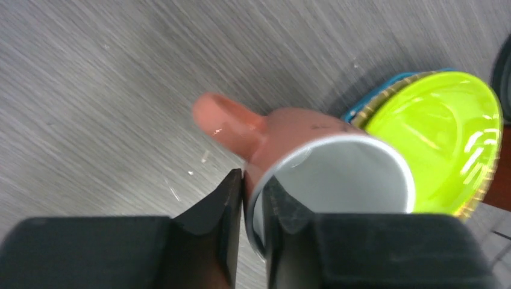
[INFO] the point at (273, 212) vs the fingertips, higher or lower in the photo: lower
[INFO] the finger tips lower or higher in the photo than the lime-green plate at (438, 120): lower
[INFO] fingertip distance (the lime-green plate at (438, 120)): 181 mm
